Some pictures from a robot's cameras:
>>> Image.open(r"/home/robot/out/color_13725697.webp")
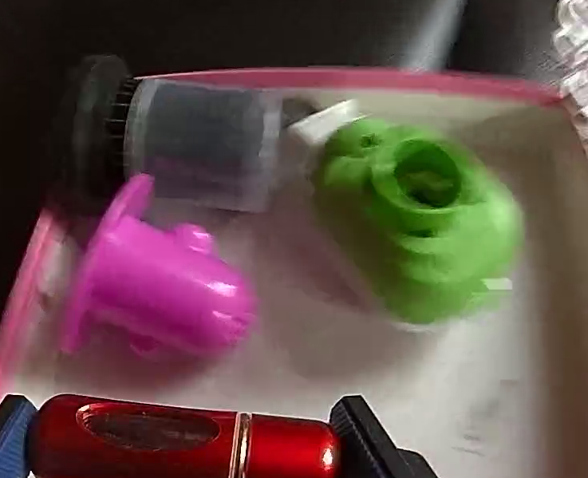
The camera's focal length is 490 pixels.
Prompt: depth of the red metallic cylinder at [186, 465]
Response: 8.8 cm

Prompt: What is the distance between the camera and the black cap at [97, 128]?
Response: 14.2 cm

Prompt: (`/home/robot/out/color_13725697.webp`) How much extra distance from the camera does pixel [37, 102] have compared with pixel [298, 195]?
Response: 5.2 cm

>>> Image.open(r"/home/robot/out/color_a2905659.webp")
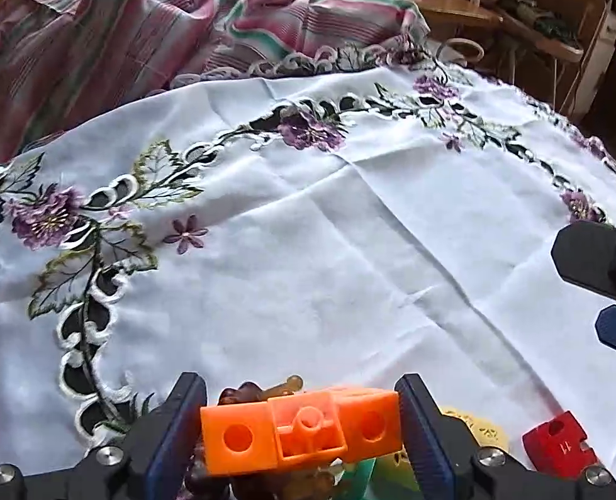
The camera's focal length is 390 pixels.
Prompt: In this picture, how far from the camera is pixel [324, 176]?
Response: 29.9 cm

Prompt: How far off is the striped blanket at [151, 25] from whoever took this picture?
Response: 37.9 cm

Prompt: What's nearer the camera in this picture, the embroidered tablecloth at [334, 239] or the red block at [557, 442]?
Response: the red block

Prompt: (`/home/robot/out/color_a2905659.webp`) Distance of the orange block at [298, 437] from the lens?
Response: 9.5 cm

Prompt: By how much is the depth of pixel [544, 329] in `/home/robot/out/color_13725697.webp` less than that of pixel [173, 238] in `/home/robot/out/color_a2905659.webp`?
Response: 9.7 cm

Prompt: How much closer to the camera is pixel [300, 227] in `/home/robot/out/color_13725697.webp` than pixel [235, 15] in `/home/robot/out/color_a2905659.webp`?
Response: 22.1 cm

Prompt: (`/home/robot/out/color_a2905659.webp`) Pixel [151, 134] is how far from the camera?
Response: 31.8 cm

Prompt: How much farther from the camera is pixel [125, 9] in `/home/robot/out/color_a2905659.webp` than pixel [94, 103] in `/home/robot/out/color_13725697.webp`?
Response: 22.7 cm

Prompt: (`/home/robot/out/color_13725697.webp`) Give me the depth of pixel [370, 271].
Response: 13.7 cm

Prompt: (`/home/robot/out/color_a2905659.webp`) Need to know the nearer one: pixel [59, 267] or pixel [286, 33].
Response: pixel [59, 267]

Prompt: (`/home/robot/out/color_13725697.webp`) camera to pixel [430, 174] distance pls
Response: 13.9 cm

